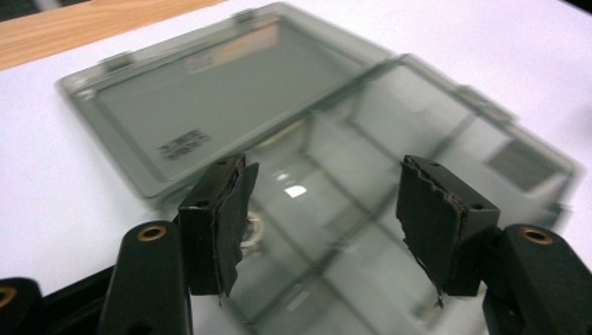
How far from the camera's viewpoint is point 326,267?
6.44 inches

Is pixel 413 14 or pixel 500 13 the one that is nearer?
pixel 413 14

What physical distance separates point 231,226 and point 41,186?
0.502ft

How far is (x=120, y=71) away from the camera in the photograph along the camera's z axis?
0.22 meters

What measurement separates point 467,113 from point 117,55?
0.25m

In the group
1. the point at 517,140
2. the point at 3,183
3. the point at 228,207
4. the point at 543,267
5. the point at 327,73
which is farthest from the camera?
the point at 327,73

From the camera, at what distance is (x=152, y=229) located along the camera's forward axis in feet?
0.23

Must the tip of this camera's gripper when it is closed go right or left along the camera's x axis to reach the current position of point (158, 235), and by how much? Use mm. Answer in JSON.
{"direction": "left", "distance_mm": 40}

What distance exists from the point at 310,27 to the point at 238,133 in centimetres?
13.6

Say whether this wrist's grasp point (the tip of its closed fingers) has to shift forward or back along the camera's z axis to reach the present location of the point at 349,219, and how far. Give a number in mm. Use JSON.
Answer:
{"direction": "forward", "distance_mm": 68}

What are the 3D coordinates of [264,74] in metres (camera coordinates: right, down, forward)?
(-0.025, -0.074, 0.240)

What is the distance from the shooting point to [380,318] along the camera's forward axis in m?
0.15

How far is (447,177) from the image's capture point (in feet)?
0.28

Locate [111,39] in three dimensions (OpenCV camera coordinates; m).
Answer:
(-0.153, -0.106, 0.248)

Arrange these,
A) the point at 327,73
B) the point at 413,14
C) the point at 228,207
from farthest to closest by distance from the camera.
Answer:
1. the point at 413,14
2. the point at 327,73
3. the point at 228,207

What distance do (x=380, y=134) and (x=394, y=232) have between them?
6.9 centimetres

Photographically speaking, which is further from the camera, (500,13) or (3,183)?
(500,13)

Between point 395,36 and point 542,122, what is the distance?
5.97 inches

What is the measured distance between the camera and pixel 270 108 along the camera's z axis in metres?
0.22

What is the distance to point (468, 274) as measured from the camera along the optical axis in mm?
74

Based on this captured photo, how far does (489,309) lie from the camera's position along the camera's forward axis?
2.59 inches

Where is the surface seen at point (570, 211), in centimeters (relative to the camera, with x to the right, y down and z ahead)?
(19.1, 3.0, 21.0)

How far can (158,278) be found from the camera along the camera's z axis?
0.05 meters

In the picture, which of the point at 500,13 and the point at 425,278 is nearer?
the point at 425,278

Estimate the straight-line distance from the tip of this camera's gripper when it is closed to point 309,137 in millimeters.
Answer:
81

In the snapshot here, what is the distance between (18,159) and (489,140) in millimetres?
294

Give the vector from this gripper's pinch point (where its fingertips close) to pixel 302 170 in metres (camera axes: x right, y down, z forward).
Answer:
(-0.006, -0.005, 0.083)
